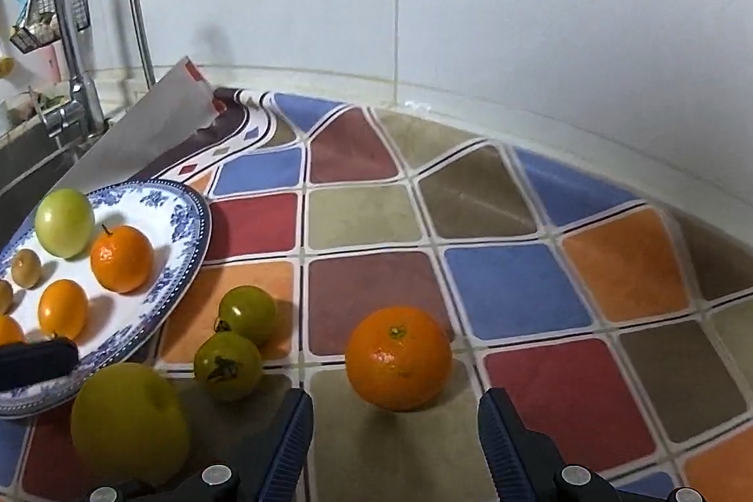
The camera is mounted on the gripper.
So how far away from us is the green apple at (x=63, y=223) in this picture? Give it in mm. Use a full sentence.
The distance from the camera to the green apple at (x=63, y=223) is 204 mm.
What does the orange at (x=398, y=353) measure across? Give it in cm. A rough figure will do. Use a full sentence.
In reality, the orange at (x=398, y=353) is 4 cm wide.
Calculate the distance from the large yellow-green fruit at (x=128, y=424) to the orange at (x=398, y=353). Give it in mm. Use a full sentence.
The large yellow-green fruit at (x=128, y=424) and the orange at (x=398, y=353) sit about 100 mm from each other.
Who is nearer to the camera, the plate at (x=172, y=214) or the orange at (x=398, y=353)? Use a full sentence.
Comparing the plate at (x=172, y=214) with the orange at (x=398, y=353), the nearer to the camera is the orange.
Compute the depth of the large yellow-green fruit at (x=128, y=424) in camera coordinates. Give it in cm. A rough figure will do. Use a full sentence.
In camera coordinates, the large yellow-green fruit at (x=128, y=424) has a depth of 11 cm.
